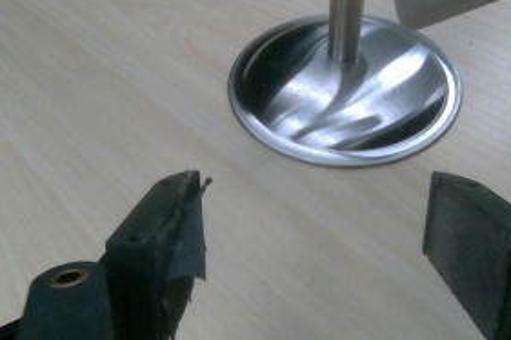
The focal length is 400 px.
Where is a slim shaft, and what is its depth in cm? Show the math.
Location: (340, 37)
Opposite edges: (329, 6), (362, 8)
Apparent size = sqrt((362 - 329)**2 + (8 - 6)**2) = 33 px
Actual size ~ 1.8 cm
Depth = focal length * actual size / apparent size = 400 * 1.8 / 33 = 21.8 cm
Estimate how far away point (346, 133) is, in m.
0.23
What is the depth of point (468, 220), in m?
0.08
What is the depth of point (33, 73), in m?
0.28
